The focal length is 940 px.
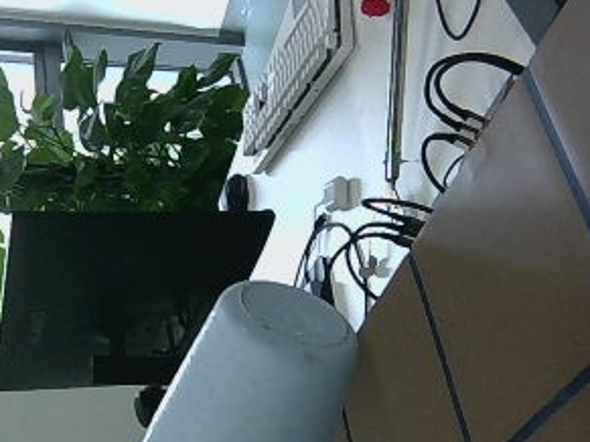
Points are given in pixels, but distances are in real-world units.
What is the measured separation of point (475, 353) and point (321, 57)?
625 millimetres

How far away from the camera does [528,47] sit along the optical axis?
90.0 centimetres

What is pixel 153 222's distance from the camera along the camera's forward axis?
3.634 feet

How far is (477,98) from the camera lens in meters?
0.977

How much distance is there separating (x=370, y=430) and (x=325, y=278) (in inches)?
13.87

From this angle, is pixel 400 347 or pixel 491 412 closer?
pixel 491 412

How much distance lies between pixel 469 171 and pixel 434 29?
0.950 ft

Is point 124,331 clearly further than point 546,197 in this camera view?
Yes

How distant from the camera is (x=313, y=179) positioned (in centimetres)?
142.9

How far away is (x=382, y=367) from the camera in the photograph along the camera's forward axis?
0.990 metres

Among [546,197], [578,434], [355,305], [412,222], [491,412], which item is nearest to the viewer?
[578,434]

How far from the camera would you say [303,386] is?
0.368 m

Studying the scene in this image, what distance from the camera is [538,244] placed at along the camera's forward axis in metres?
0.740

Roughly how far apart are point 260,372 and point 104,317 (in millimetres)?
932

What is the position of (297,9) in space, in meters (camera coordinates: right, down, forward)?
(0.002, -0.326, 1.486)

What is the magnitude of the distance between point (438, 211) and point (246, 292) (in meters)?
0.519

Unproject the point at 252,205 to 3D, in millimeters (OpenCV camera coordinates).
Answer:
(-78, -27, 1725)

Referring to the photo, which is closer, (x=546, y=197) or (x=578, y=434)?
(x=578, y=434)

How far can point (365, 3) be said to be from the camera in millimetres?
1192

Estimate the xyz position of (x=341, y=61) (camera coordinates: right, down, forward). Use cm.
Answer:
(6.3, -21.7, 132.0)

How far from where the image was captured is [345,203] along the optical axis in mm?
1292

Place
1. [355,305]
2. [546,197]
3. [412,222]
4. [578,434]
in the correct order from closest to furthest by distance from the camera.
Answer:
1. [578,434]
2. [546,197]
3. [412,222]
4. [355,305]

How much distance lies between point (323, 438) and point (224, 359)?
5.3 centimetres
